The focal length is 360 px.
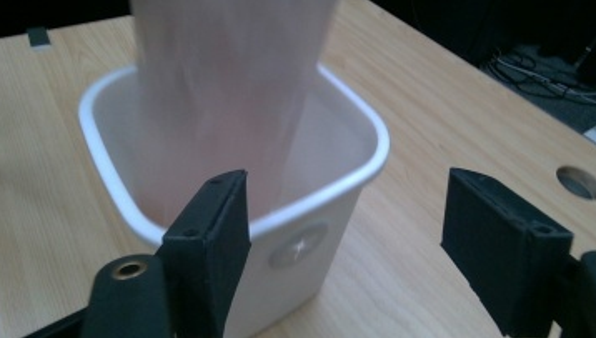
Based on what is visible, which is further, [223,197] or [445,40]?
[445,40]

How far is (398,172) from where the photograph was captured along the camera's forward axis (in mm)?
374

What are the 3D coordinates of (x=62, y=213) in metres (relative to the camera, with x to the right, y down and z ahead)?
(-0.198, 0.038, 0.312)

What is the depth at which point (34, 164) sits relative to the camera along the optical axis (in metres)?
0.345

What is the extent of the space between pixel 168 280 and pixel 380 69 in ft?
1.571

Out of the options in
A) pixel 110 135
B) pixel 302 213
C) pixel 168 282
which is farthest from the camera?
pixel 110 135

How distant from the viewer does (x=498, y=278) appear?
0.072 meters

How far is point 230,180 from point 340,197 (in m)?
0.072

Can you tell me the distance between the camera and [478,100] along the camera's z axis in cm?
47.0

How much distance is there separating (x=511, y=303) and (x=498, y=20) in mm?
1814

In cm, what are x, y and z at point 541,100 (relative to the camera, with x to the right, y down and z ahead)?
(114.3, -31.9, 163.2)

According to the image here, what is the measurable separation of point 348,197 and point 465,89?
396 mm

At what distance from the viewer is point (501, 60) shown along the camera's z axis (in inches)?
70.57

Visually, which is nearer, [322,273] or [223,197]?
[223,197]

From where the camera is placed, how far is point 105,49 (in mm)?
476

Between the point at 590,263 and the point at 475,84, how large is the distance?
19.70 inches

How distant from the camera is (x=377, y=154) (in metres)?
0.166

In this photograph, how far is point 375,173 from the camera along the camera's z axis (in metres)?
0.160

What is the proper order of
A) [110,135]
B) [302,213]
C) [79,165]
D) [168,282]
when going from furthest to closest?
1. [79,165]
2. [110,135]
3. [302,213]
4. [168,282]

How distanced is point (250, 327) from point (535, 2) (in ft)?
6.708

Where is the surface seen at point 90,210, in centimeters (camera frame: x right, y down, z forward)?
(-17.7, 3.6, 31.6)

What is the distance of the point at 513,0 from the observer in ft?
4.906

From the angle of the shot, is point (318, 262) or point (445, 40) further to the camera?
point (445, 40)
